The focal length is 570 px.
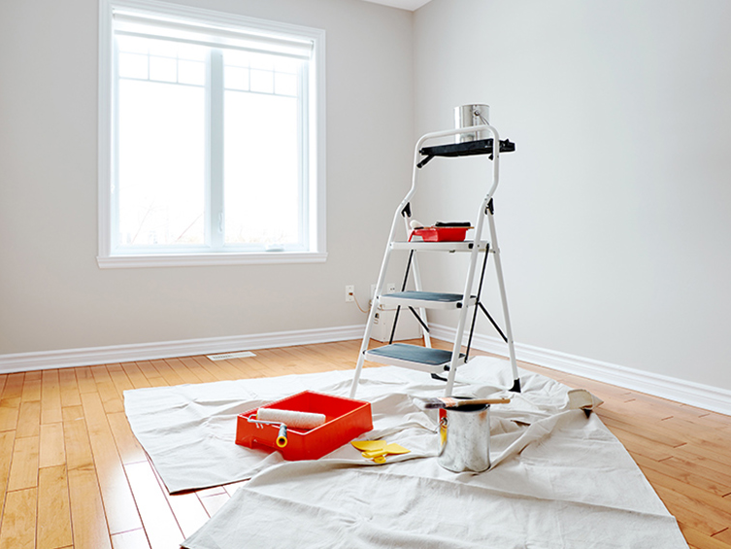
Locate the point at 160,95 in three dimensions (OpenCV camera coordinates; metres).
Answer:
(-1.29, -1.13, 3.47)

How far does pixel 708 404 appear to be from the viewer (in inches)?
102

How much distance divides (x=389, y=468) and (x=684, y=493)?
0.84 meters

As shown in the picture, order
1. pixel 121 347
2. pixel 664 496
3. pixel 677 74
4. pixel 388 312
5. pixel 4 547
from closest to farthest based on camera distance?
pixel 4 547, pixel 664 496, pixel 677 74, pixel 121 347, pixel 388 312

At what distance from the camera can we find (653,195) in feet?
9.07

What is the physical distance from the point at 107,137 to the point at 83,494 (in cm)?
230

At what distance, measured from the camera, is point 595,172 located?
3039mm

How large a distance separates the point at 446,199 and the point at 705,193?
1.73 m

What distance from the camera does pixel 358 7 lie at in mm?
4114

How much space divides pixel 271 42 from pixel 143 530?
10.8ft

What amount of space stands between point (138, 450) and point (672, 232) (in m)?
2.45

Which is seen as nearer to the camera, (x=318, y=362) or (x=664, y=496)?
(x=664, y=496)

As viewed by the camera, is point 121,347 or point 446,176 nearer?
point 121,347

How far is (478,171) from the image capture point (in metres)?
3.72

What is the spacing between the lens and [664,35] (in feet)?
8.84

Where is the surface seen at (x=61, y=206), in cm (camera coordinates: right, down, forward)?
(-173, -39, 311)

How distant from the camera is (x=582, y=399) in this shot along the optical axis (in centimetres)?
233

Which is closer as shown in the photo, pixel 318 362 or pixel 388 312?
pixel 318 362

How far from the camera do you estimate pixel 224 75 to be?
145 inches

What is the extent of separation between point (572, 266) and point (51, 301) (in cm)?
292

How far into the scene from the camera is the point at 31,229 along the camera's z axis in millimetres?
3039

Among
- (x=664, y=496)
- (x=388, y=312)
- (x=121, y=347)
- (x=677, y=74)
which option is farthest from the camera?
(x=388, y=312)

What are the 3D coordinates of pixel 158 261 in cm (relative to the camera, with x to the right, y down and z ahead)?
(-127, -8, 340)
